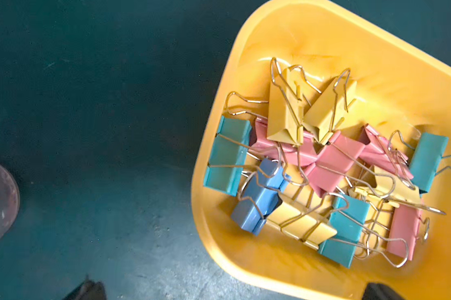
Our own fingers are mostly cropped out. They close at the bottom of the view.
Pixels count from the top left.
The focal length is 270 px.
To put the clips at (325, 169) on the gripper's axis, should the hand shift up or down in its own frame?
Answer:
Move the gripper down.
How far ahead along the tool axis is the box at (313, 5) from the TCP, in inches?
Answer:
Roughly 4.7 in.
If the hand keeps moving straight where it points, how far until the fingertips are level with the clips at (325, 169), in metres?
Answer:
0.124 m along the approach axis.
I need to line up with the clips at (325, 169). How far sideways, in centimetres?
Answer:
Best guess: 7.3 cm to the right.
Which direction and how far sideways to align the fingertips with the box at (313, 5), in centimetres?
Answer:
Just about 4.8 cm to the right.
